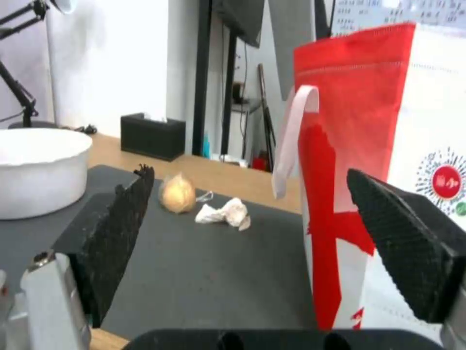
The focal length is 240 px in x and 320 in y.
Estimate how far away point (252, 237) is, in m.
0.502
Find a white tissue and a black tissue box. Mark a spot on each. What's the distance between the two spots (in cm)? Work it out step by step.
White tissue: pixel (233, 213), depth ≈ 52.5 cm
Black tissue box: pixel (149, 137), depth ≈ 82.9 cm
Gap across the image ≈ 33.6 cm
Depth gap = 82.9 − 52.5 = 30.4 cm
Total distance = √(gap across the image² + depth gap²) = √(33.6² + 30.4²) = 45.3 cm
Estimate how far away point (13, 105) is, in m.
1.042
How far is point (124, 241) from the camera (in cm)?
9.4
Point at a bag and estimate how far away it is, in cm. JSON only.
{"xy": [376, 108], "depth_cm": 22.7}
